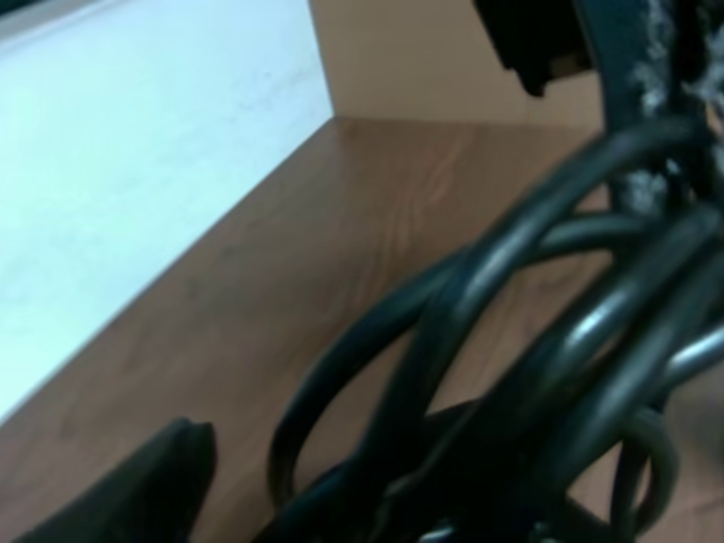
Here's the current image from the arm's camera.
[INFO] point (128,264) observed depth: 69.8 centimeters
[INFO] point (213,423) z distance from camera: 52.2 centimeters
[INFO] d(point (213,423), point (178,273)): 29.6 centimeters
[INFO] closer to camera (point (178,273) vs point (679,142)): point (679,142)
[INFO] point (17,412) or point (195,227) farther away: point (195,227)
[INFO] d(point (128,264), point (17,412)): 23.9 centimeters
